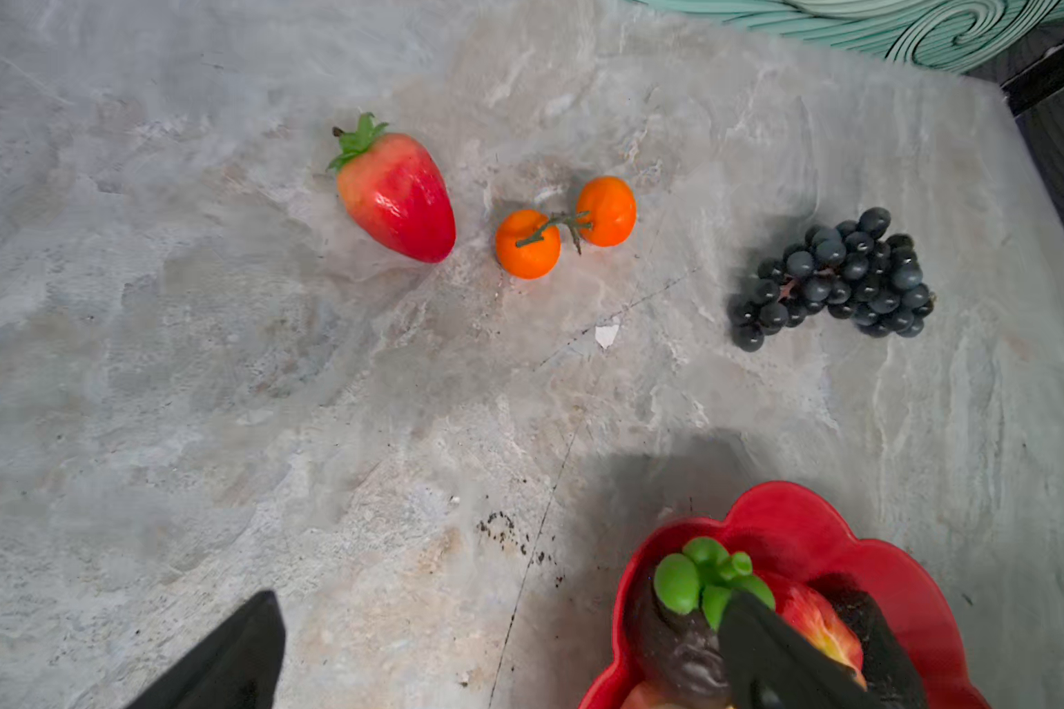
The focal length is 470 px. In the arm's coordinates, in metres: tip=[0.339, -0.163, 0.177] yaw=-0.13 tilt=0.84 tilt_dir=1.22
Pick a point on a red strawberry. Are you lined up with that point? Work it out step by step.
Red strawberry: pixel (388, 181)
Where the gripper would land if lowered vertically: (421, 559)
Gap right in the picture ≈ -0.032 m
Gap up in the picture ≈ 0.185 m
Picture right, in the arm's axes = (cos(yaw), sin(yaw)) = (cos(-0.13), sin(-0.13)) = (0.992, -0.130)
Picture up, in the arm's axes = (-sin(yaw), cos(yaw)) = (0.130, 0.992)
Move = gap right × picture right + gap up × picture up = -0.032 × (0.992, -0.130) + 0.185 × (0.130, 0.992) = (-0.008, 0.188) m
New position = tip + move = (0.339, -0.163) + (-0.008, 0.188) = (0.331, 0.025) m
Length of the move = √((-0.008)² + 0.188²) = 0.188 m
Lined up (within 0.02 m)? 0.188 ≥ 0.02, so no
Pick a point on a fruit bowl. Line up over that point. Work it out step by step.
Fruit bowl: pixel (784, 524)
Where the gripper would land if lowered vertically: (421, 559)
Gap right in the picture ≈ 0.203 m
Gap up in the picture ≈ 0.014 m
Picture right, in the arm's axes = (cos(yaw), sin(yaw)) = (cos(-0.13), sin(-0.13)) = (0.992, -0.130)
Picture up, in the arm's axes = (-sin(yaw), cos(yaw)) = (0.130, 0.992)
Move = gap right × picture right + gap up × picture up = 0.203 × (0.992, -0.130) + 0.014 × (0.130, 0.992) = (0.203, -0.013) m
New position = tip + move = (0.339, -0.163) + (0.203, -0.013) = (0.542, -0.176) m
Length of the move = √(0.203² + (-0.013)²) = 0.203 m
Lined up to begin with (within 0.02 m)? 0.203 ≥ 0.02, so no
